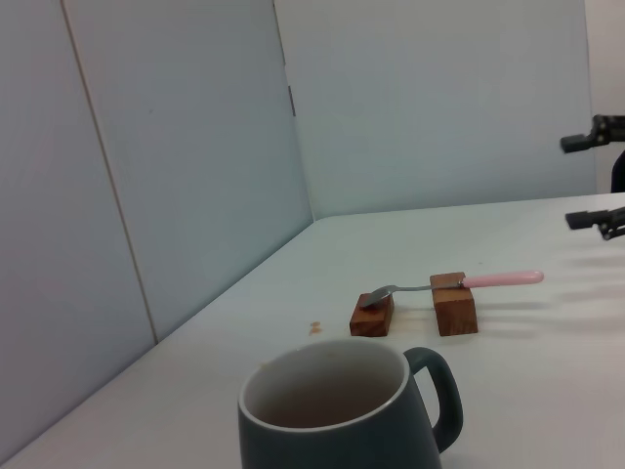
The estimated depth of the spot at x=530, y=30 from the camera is 29 in.
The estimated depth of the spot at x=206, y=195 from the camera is 26 in.
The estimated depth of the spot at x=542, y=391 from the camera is 15 in.
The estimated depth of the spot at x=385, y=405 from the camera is 9 in.
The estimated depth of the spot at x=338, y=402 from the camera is 12 in.
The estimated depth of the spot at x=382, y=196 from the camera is 34 in.
